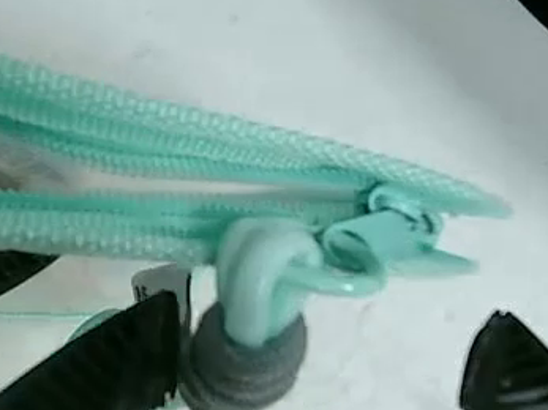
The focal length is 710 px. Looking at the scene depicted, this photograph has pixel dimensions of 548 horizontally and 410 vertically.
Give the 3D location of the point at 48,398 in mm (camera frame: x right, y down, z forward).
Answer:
(-32, 28, 99)

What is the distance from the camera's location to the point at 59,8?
1.242ft

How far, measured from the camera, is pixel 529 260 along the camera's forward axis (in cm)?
41.5

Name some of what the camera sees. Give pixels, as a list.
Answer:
- mint pouch (46,153)

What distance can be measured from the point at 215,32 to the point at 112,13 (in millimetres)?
59

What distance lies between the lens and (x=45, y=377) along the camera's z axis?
10.3 cm

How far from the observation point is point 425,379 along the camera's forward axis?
363mm

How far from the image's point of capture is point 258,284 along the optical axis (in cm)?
11.4

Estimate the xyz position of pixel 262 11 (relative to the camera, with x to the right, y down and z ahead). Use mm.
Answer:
(-7, -116, 426)

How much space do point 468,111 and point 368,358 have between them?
6.93 inches

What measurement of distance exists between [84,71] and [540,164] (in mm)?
277

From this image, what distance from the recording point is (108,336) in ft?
0.379

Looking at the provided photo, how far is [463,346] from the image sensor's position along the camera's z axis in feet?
1.240

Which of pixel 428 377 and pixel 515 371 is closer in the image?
pixel 515 371

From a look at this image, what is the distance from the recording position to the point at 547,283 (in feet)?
1.353

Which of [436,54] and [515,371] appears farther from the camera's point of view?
[436,54]

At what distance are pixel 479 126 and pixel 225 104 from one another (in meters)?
0.160
